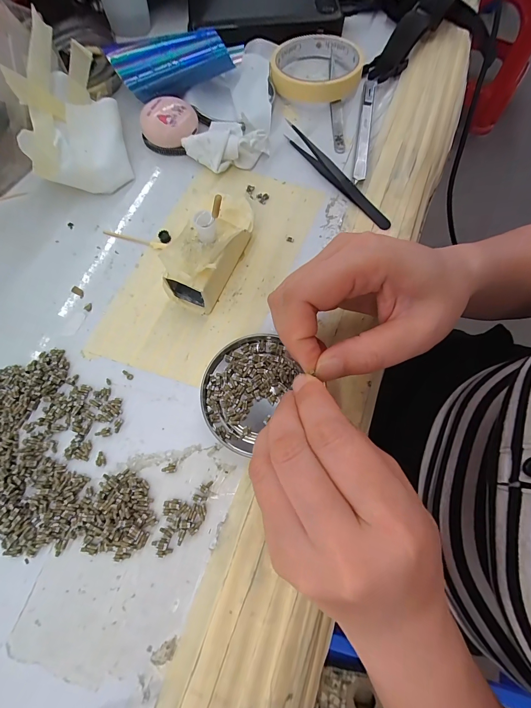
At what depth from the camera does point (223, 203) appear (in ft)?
0.717

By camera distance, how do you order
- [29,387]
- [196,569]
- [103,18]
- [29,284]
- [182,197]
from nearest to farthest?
[196,569]
[29,387]
[29,284]
[182,197]
[103,18]

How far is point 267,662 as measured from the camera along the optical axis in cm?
15.8

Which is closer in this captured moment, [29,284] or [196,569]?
[196,569]

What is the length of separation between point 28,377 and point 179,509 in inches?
5.22

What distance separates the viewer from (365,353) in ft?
0.495

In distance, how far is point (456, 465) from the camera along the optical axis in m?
0.267

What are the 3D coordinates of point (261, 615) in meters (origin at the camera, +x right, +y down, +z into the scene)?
(-0.002, 0.137, 0.163)

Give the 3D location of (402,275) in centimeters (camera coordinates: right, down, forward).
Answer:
(6.6, -3.8, 14.9)

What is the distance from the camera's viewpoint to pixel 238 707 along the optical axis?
15.2cm

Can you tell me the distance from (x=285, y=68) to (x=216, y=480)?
0.407 m

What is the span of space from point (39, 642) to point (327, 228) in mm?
321

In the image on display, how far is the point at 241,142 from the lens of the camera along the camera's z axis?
10.11 inches

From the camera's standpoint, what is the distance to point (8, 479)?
18.3 centimetres

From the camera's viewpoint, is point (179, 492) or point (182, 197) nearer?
point (179, 492)

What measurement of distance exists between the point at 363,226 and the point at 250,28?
9.90 inches

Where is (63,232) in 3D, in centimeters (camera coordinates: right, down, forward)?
(-16.2, -9.7, 24.9)

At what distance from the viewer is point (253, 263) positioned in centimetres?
24.3

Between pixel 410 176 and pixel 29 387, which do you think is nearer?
pixel 29 387

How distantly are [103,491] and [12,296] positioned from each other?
0.162 m

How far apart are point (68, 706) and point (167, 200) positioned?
32.6cm

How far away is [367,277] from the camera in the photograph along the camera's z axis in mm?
147

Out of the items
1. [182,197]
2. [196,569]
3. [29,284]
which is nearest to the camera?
[196,569]
